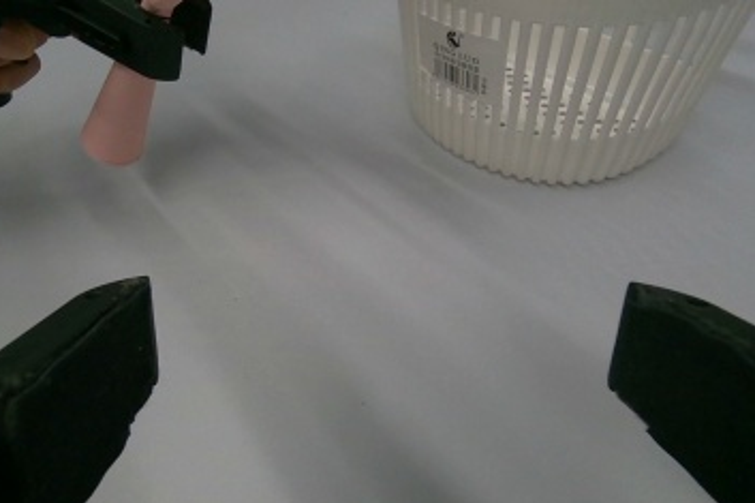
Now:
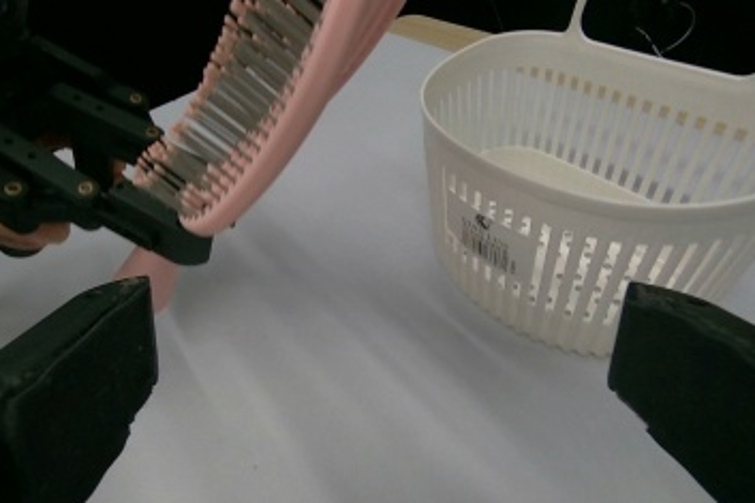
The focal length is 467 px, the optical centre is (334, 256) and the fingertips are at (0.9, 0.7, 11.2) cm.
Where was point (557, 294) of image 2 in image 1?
[526, 111]
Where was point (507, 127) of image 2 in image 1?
out of view
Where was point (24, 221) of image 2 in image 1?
out of view
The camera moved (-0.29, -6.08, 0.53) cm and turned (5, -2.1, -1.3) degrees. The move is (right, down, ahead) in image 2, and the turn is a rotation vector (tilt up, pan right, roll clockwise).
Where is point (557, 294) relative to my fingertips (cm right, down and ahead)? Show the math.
Match in image 1: (526, 111)
Lens distortion: small
With the camera's turn undone = (526, 111) rotated by (-5, 2.1, 1.3) degrees = (544, 157)
Parallax in y = 157 - 294 = -137 px
Pixels from centre = 157 - 256 = -99 px
Depth = (focal length * move down - pixels from centre * move ahead) / parallax = (467 * (-6.08) - (-99) * 0.53) / (-137) = (-2839.36 - (-52.47)) / (-137) = -2786.89 / (-137) = 20.3 cm
Right of the camera = (x - centre x) * depth / focal length = (557 - 334) * 20.3 / 467 = 9.7 cm
Down from the camera = (y - centre y) * depth / focal length = (294 - 256) * 20.3 / 467 = 1.7 cm
From the fingertips = (right, down, depth) - fingertips = (9.7, 1.7, 20.3) - (0.9, 0.7, 11.2) = (8.8, 1.0, 9.1) cm
Is that point where the fingertips would close? no
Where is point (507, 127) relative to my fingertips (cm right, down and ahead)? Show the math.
Match in image 1: out of view, so can't triangulate
Depth ≈ 29.0 cm
Right of the camera = (x - centre x) * depth / focal length = (507 - 334) * 29.0 / 467 = 10.7 cm
Down from the camera = (y - centre y) * depth / focal length = (127 - 256) * 29.0 / 467 = -8.0 cm
From the fingertips = (right, down, depth) - fingertips = (10.7, -8.0, 29.0) - (0.9, 0.7, 11.2) = (9.8, -8.7, 17.8) cm
Is that point where the fingertips would close? no
